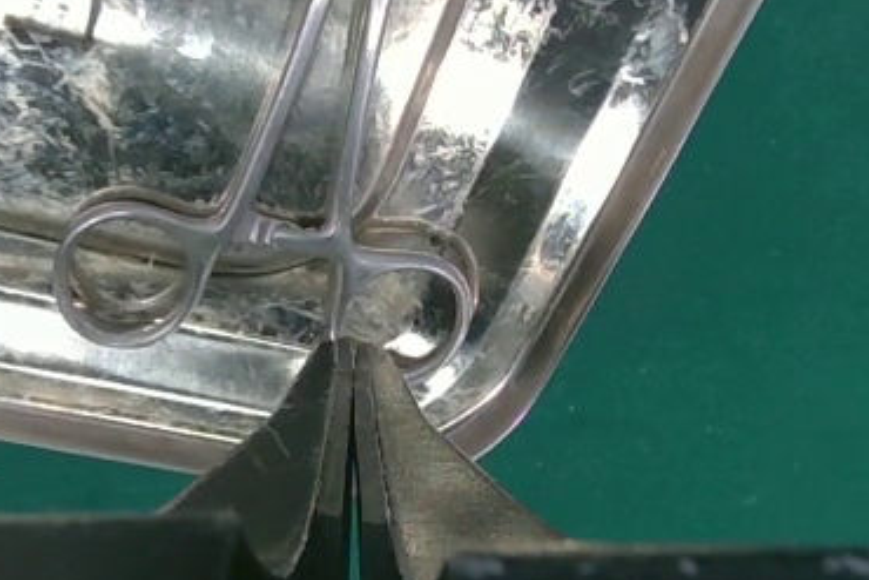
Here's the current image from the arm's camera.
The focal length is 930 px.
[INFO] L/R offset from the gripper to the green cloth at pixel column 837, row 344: Right 9.5 centimeters
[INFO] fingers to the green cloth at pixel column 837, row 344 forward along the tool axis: 2.0 centimeters
